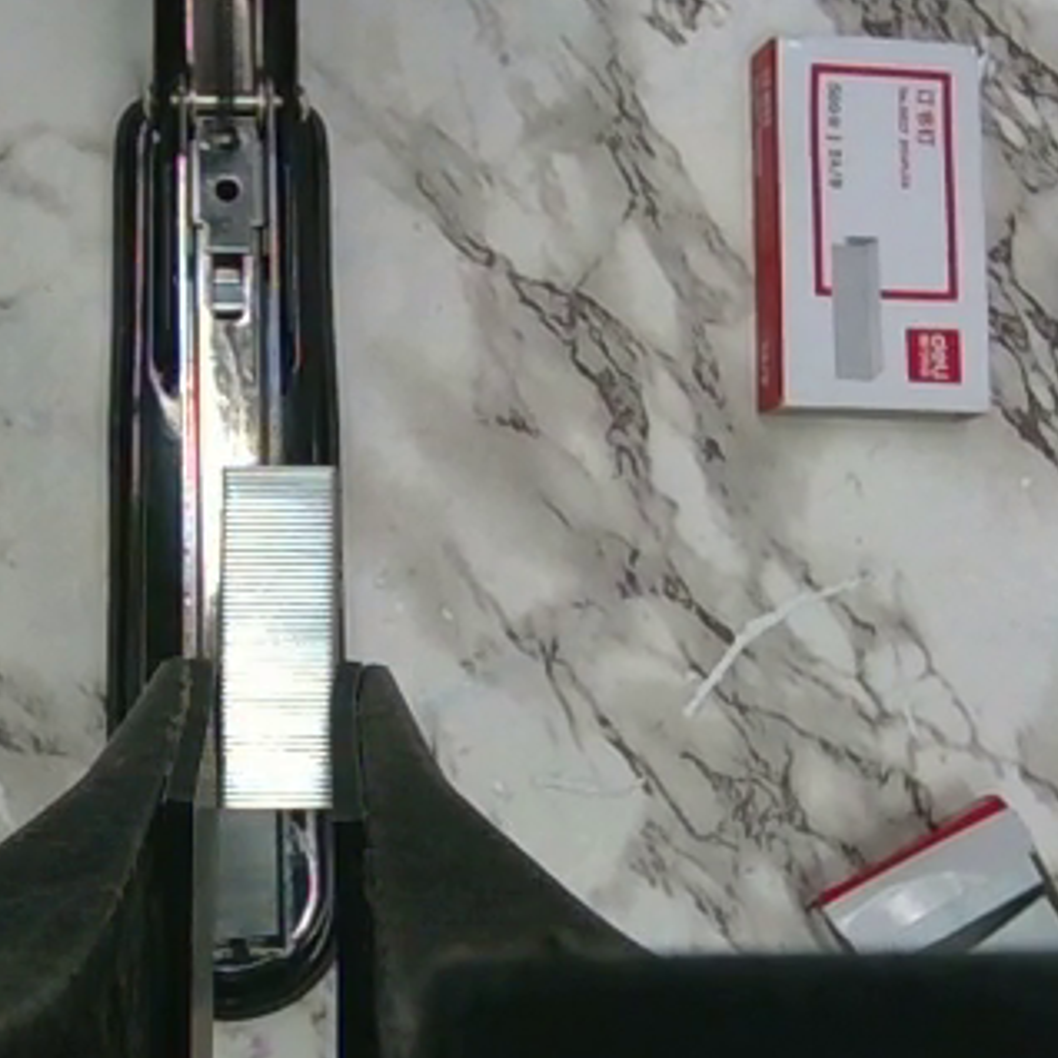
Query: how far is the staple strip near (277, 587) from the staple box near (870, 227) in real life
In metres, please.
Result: I'd say 0.156 m.
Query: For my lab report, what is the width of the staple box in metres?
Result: It's about 0.041 m across.
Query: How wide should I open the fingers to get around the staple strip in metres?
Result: Somewhere near 0.012 m.
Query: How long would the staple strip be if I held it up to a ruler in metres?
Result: I'd put the staple strip at 0.037 m.
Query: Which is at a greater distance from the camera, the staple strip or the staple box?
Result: The staple box, by depth.
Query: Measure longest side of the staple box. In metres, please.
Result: Approximately 0.068 m.
